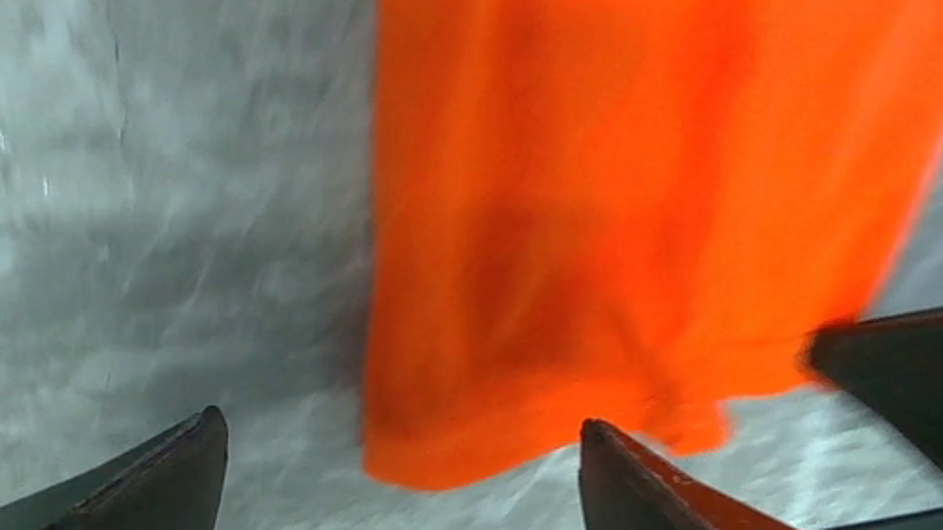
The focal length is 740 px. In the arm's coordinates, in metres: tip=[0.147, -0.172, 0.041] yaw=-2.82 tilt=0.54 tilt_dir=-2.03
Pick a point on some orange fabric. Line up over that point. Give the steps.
Orange fabric: pixel (668, 108)
Where the gripper would land: (346, 347)
Error right in the image ≈ 0.083 m
Error up in the image ≈ 0.052 m
Image right, in the arm's axes = (cos(yaw), sin(yaw)) = (cos(-2.82), sin(-2.82)) = (-0.949, -0.316)
Image up, in the arm's axes = (-sin(yaw), cos(yaw)) = (0.316, -0.949)
Move = error right · image right + error up · image up = 0.083 · (-0.949, -0.316) + 0.052 · (0.316, -0.949) = (-0.062, -0.076) m
Target = tip + move = (0.147, -0.172) + (-0.062, -0.076) = (0.085, -0.248) m
Distance to move = √((-0.062)² + (-0.076)²) = 0.098 m
Already lined up (within 0.02 m)? 0.098 ≥ 0.02, so no
